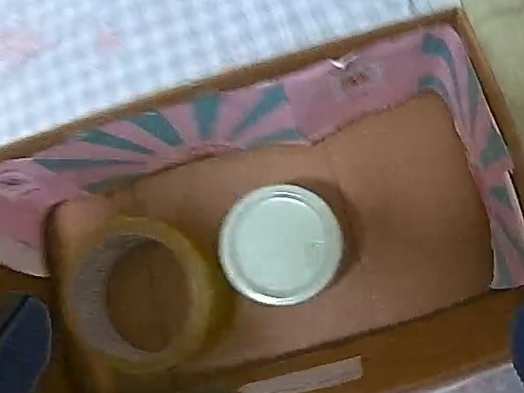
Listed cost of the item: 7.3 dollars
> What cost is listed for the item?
The listed cost is 7.3 dollars.
> Wider than 3 centimetres? I mean the pale green lid seen at (281, 246). Answer yes or no.
yes
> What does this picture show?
A view from above of an open cardboard box with pink and teal patterned paper along its inner edges, holding a roll of tape and a round pale lid-like object, on a checked cloth.
> How far does the pale green lid seen at (281, 246) lie from the point of view of this shot? Write numbers in words.
thirty centimetres
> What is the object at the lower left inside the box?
A roll of tape
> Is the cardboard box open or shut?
Open
